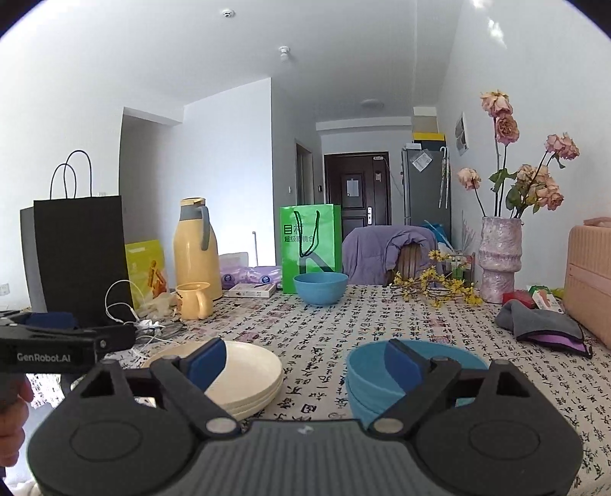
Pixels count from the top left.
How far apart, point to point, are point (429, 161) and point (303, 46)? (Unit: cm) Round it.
181
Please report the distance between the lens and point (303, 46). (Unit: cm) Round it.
203
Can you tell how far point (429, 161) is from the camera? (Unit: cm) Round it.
277
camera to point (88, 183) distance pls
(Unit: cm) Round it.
201
